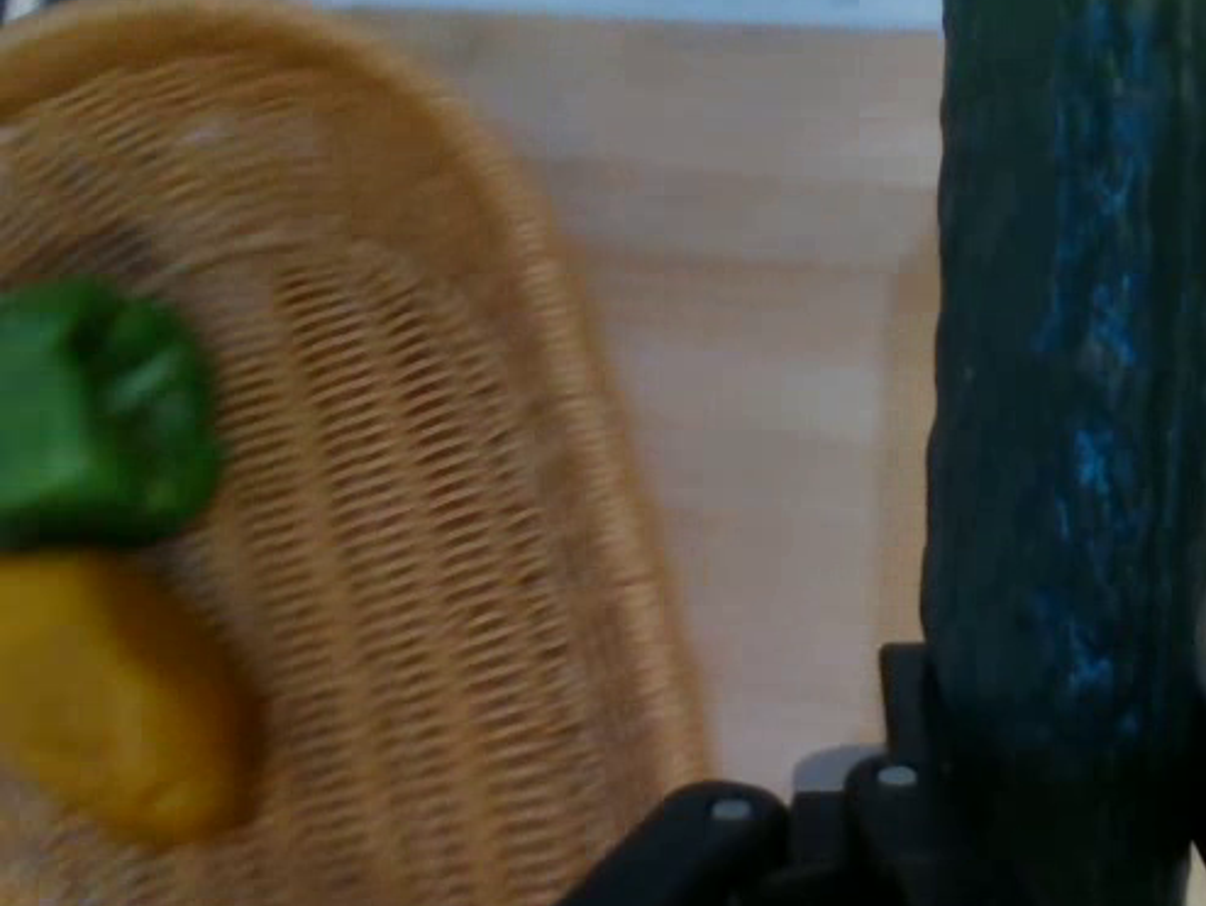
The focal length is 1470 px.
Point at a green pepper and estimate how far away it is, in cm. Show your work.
Location: (111, 455)
Edge pixels: (111, 289), (111, 543)
Span in the image = 543 - 289 = 254 px
True span ≈ 7.1 cm
Distance from the camera = focal length * true span / span in the image = 1470 * 7.1 / 254 = 41.1 cm
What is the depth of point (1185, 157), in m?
0.149
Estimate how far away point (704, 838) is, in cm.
12.9
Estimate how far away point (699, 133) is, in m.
0.437
